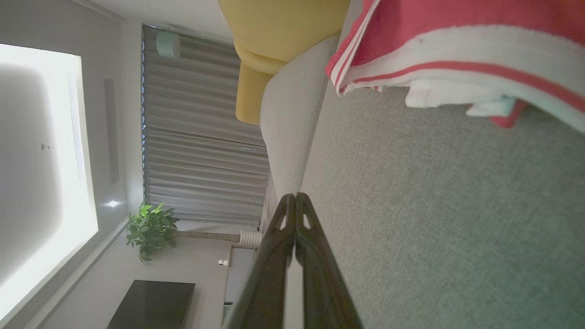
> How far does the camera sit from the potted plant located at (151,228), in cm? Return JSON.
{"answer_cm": 305.0}
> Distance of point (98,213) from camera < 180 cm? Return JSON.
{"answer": false}
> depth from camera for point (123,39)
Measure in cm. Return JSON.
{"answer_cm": 287.8}
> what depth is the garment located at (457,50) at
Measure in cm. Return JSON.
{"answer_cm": 9.3}
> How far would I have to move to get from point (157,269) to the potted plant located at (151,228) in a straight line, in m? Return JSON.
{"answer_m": 0.549}
